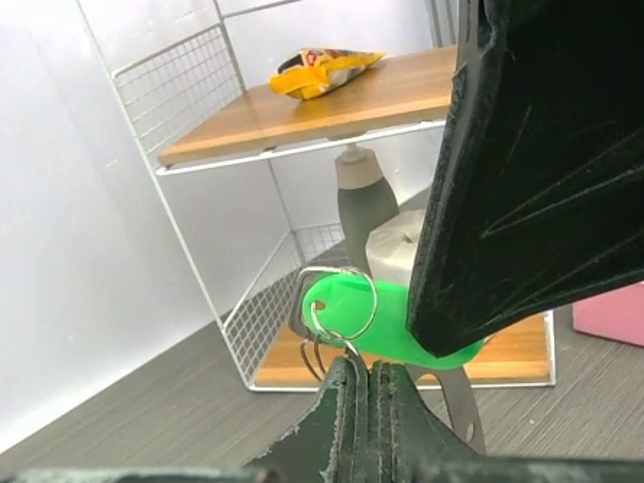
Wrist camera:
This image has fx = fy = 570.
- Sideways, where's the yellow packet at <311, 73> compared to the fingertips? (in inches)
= 2.1 to the left
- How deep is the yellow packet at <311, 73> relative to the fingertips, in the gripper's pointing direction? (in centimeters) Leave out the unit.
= 36.2
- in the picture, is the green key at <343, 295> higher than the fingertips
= yes
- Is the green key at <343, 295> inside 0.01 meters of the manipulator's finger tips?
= no
